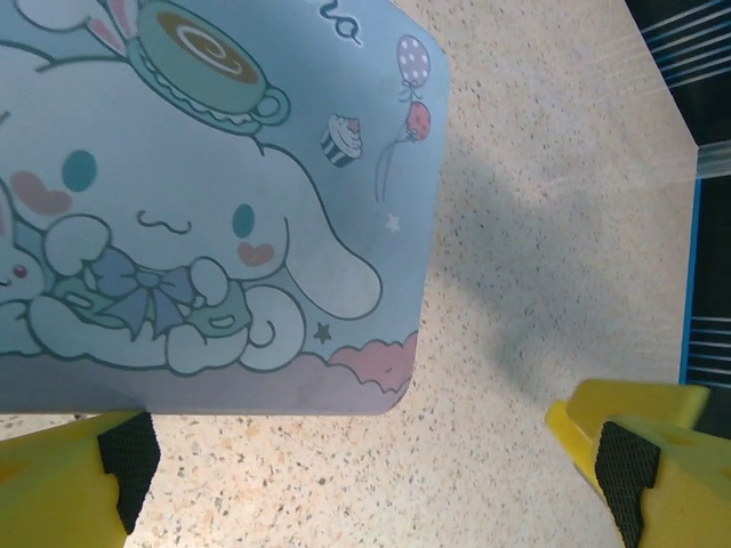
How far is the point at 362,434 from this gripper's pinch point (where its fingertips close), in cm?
14.2

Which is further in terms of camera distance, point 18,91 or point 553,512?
point 553,512

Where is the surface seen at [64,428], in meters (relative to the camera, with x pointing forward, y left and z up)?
(0.081, 0.056, -0.029)

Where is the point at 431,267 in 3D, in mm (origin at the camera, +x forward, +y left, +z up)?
(263, -39, 3)

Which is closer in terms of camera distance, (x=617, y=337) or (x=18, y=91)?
(x=18, y=91)

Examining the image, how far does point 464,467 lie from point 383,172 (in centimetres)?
21.8

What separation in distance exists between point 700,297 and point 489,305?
0.549 meters

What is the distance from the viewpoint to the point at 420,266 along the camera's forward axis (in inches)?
5.78

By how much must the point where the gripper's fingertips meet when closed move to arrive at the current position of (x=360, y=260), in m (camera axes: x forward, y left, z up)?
(0.038, 0.003, 0.038)

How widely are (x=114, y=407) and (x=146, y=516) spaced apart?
99 mm

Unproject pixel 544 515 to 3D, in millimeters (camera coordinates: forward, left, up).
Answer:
(346, -140, -190)

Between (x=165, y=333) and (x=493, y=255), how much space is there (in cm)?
25.0

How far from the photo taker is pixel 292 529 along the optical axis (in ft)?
0.653

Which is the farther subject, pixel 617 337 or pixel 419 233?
pixel 617 337

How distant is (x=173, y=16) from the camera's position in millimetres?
97

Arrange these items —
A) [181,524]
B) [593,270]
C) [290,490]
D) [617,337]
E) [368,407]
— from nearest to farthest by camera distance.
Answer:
[368,407] < [181,524] < [290,490] < [593,270] < [617,337]

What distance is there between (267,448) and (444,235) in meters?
0.157

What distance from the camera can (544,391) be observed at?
0.348m

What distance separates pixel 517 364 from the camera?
12.75 inches

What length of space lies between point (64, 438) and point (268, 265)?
0.054 m

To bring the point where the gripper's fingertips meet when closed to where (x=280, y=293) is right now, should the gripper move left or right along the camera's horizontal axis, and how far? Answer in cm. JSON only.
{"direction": "left", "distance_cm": 2.3}

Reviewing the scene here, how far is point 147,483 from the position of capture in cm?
9.3

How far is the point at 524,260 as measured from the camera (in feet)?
1.092

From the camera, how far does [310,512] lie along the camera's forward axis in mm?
205

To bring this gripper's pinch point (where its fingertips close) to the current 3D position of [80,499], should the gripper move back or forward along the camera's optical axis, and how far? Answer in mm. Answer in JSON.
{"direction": "back", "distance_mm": 21}

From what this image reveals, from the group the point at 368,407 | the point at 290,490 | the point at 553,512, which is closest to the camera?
the point at 368,407

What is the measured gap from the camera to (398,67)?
14.1 cm
